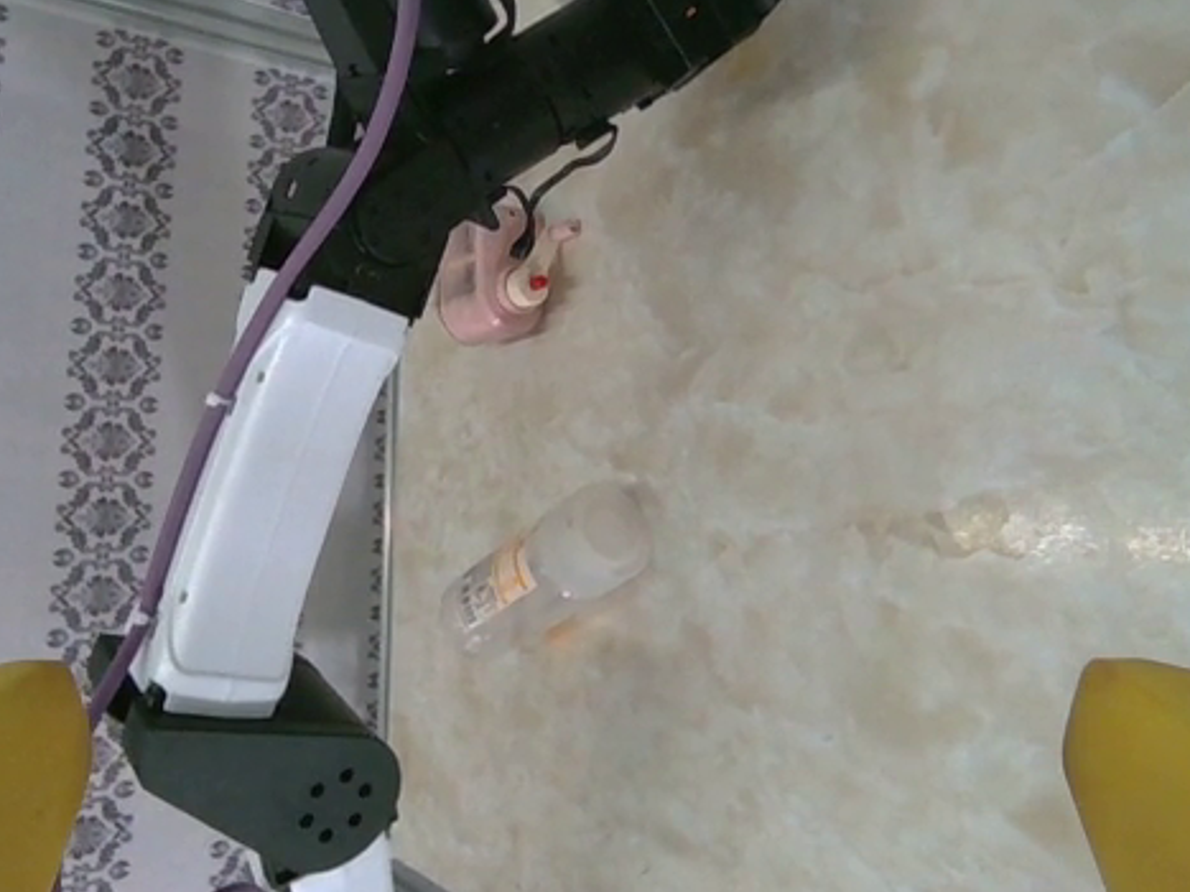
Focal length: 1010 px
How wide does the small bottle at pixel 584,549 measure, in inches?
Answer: 2.0 inches
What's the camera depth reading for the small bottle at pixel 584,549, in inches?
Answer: 21.8 inches
